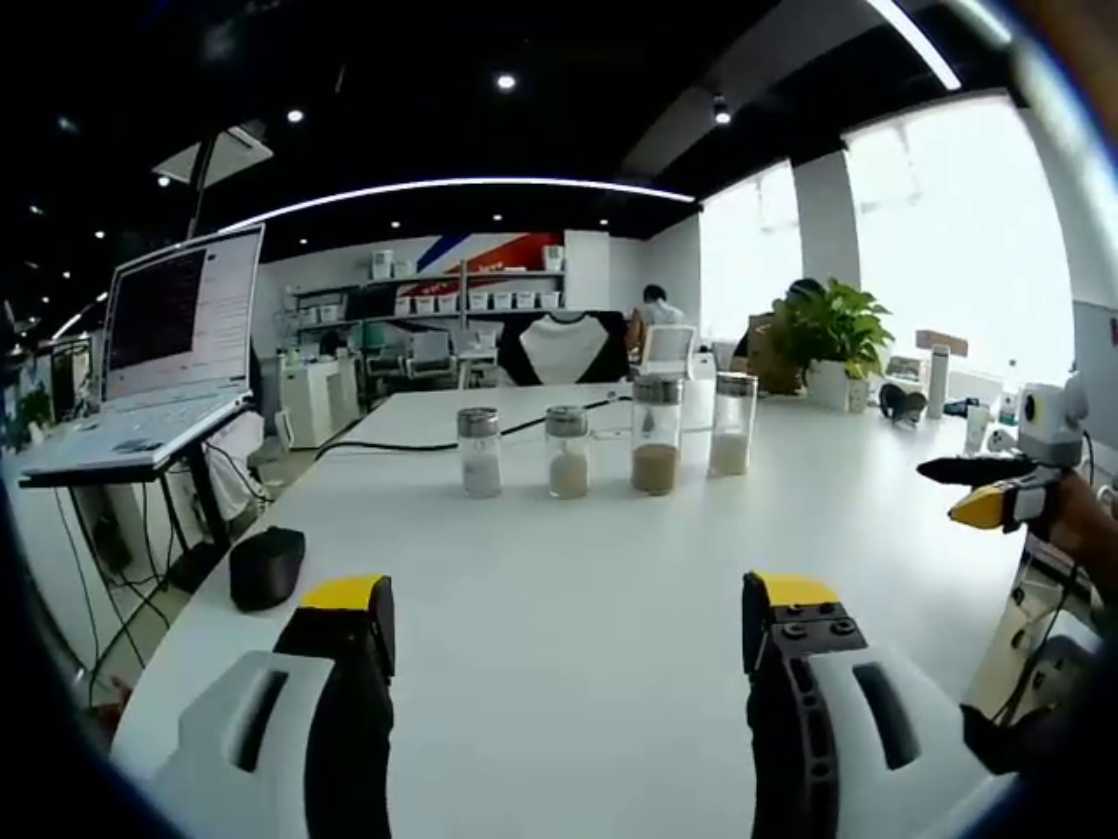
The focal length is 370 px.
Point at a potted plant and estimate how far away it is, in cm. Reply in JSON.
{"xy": [832, 336], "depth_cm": 76.4}
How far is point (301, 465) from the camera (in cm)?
230.5
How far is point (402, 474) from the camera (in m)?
0.426
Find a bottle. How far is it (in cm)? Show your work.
Pixel: (657, 394)
Edge pixels: (655, 493), (658, 376)
Apparent size = √((658 - 655)² + (493 - 376)²) = 117 px
True size ≈ 12.3 cm
Depth = focal length × true size / apparent size = 370 × 12.3 / 117 = 38.9 cm
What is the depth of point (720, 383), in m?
0.416
